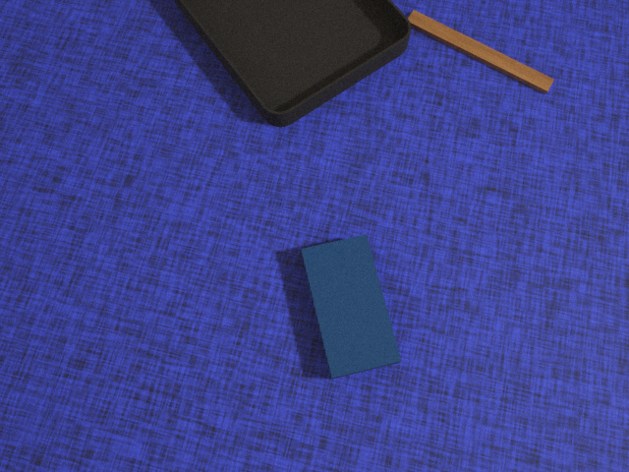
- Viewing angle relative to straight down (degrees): 18
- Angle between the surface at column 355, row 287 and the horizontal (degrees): 0
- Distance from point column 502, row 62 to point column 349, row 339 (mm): 189
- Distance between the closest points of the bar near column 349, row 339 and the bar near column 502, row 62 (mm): 133
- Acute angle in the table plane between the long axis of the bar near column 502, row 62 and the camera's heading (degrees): 59
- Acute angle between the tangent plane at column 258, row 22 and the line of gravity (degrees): 90
